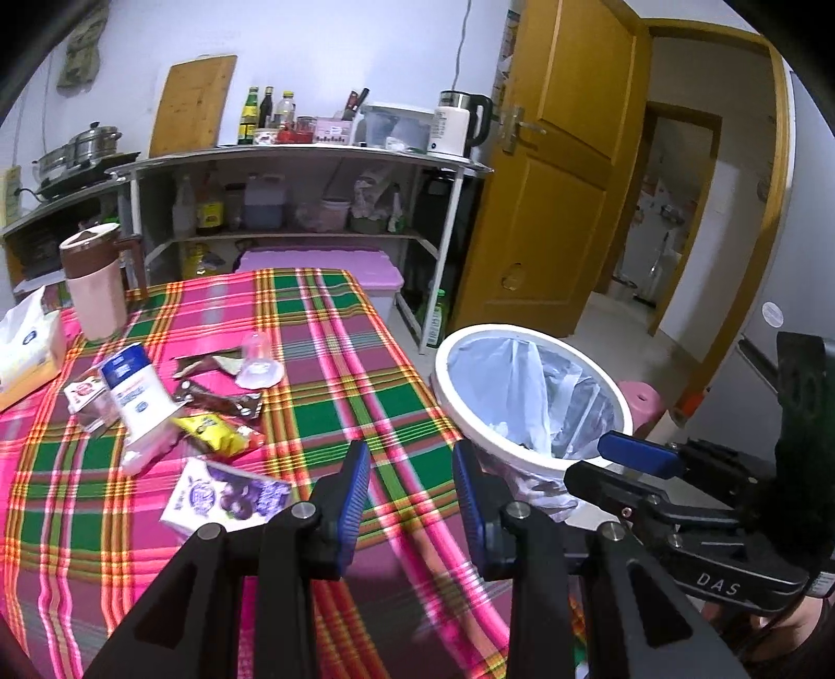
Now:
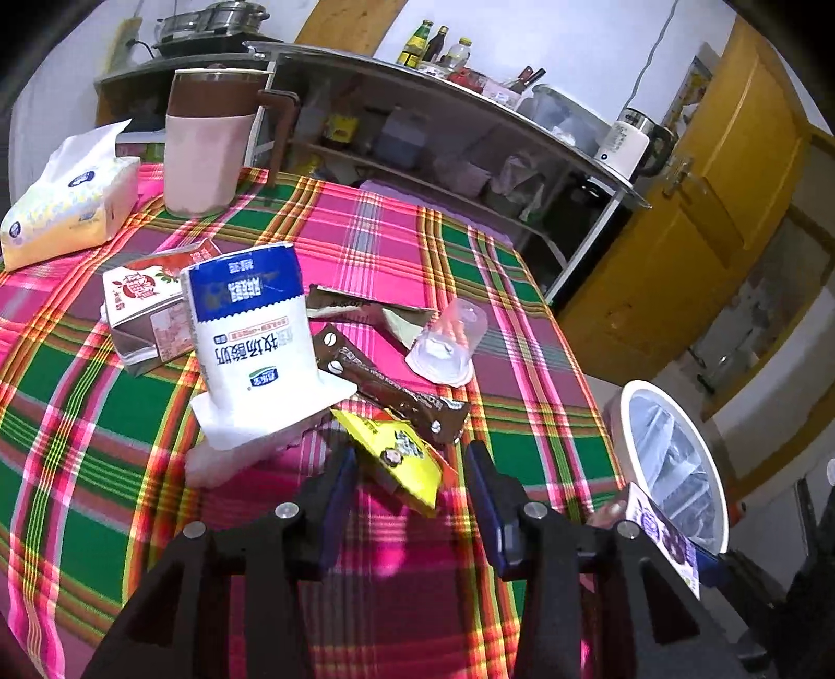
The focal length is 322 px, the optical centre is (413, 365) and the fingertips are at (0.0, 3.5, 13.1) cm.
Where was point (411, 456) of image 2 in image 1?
[209, 426]
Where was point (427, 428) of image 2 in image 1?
[240, 413]
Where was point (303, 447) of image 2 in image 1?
[180, 446]
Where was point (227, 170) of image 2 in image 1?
[115, 301]
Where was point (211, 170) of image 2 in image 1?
[106, 305]
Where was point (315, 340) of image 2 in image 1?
[169, 385]
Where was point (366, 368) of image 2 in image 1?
[204, 393]
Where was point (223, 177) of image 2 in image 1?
[115, 307]
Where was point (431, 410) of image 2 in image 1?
[240, 403]
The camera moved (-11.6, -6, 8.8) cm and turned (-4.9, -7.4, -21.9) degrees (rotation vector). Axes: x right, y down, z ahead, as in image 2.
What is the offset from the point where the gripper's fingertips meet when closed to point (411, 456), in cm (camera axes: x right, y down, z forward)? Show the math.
In image 1: (209, 426)
Lens distortion: too large to triangulate
Depth by eye ~ 11.9 cm
Right of the camera = (x - centre x) * depth / focal length = (411 - 413) * 11.9 / 322 = -0.1 cm
Down from the camera = (y - centre y) * depth / focal length = (456 - 365) * 11.9 / 322 = 3.4 cm
From the fingertips = (right, down, depth) - fingertips = (-0.1, 3.4, 11.9) - (0.0, 3.5, 13.1) = (-0.1, -0.1, -1.2) cm
Between the fingers? yes
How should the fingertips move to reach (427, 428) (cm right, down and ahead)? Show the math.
In image 1: (240, 413)
Lens distortion: too large to triangulate
Depth by eye ~ 15.7 cm
Right of the camera = (x - centre x) * depth / focal length = (427 - 413) * 15.7 / 322 = 0.7 cm
Down from the camera = (y - centre y) * depth / focal length = (428 - 365) * 15.7 / 322 = 3.1 cm
From the fingertips = (right, down, depth) - fingertips = (0.7, 3.1, 15.7) - (0.0, 3.5, 13.1) = (0.7, -0.4, 2.6) cm
Between the fingers? no
